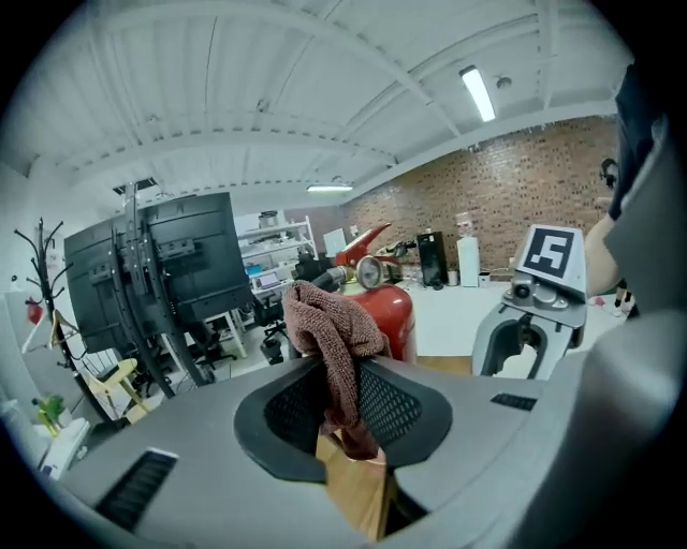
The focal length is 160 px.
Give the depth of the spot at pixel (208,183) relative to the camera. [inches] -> Maybe 91.4 inches.
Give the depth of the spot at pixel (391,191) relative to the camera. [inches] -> Maybe 140.5 inches.
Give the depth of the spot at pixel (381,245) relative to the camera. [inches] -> Maybe 164.1 inches.
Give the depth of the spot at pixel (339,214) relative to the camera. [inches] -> Maybe 200.6 inches.
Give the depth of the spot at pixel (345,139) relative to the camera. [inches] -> Maybe 92.1 inches.
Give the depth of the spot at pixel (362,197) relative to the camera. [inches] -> Maybe 168.3 inches.
